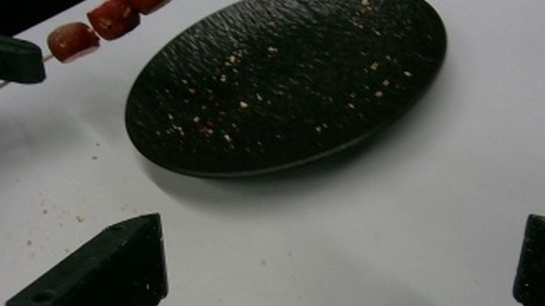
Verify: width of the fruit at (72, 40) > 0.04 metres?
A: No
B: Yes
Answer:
A
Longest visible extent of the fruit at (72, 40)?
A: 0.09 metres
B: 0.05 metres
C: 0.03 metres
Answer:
C
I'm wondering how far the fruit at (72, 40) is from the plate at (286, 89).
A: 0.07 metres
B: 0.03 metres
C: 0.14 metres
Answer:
C
